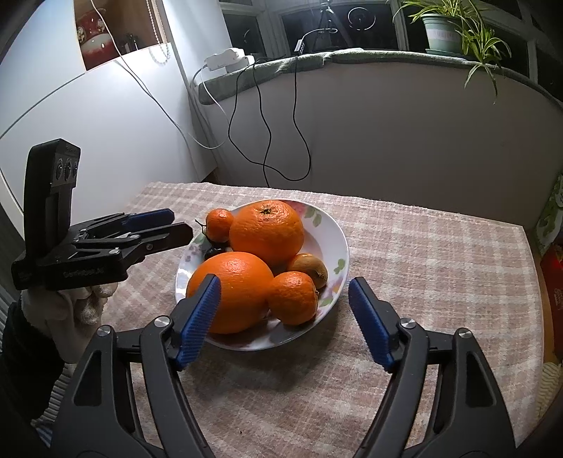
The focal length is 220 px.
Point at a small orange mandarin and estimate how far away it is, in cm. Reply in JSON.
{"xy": [293, 298], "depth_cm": 13.7}
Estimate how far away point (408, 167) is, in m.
0.479
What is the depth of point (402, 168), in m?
0.488
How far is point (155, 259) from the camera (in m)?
0.288
